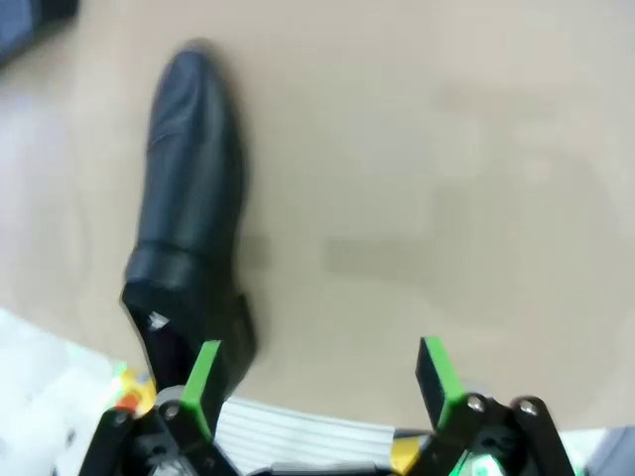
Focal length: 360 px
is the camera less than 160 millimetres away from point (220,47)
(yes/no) No.
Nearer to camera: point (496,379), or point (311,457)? Point (496,379).
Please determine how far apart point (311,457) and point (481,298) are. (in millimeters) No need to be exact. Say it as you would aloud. Four hundred fifty-eight millimetres.
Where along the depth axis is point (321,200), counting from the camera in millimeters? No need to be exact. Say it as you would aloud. Two hundred fifty-five millimetres.
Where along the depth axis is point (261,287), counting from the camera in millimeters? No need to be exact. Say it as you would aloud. Two hundred ninety-three millimetres.
